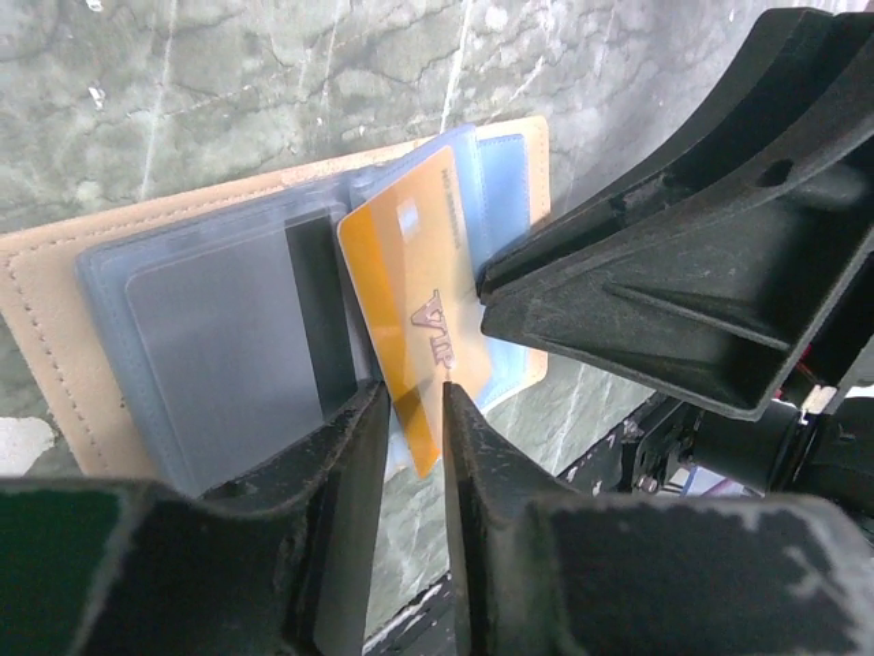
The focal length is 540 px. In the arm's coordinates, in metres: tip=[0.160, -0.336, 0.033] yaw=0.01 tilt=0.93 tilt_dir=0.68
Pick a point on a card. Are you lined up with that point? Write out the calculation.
Card: at (402, 239)
Where the gripper would land, going straight down: (390, 377)
Gap right in the image ≈ 0.002 m
Gap up in the image ≈ 0.042 m
Image right, in the arm's axes = (cos(yaw), sin(yaw)) = (cos(0.01), sin(0.01)) = (1.000, 0.010)
Image up, in the arm's axes = (-sin(yaw), cos(yaw)) = (-0.010, 1.000)
Move = gap right × image right + gap up × image up = 0.002 × (1.000, 0.010) + 0.042 × (-0.010, 1.000) = (0.002, 0.042) m
Target = tip + move = (0.160, -0.336) + (0.002, 0.042) = (0.162, -0.294) m
Distance to move = √(0.002² + 0.042²) = 0.042 m
Lined up (within 0.02 m)? 0.042 ≥ 0.02, so no
